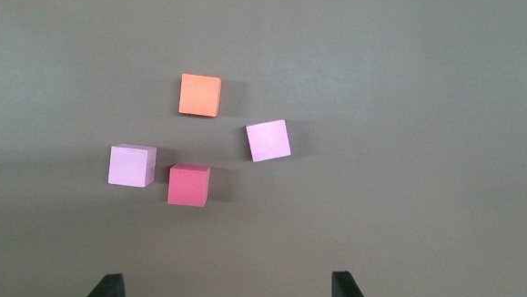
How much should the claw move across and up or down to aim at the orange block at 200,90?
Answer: 7 cm to the left, 11 cm up
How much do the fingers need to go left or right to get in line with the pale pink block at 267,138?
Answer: 4 cm to the right
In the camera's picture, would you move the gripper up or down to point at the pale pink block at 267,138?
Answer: up
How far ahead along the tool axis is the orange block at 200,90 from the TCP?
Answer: 41 cm
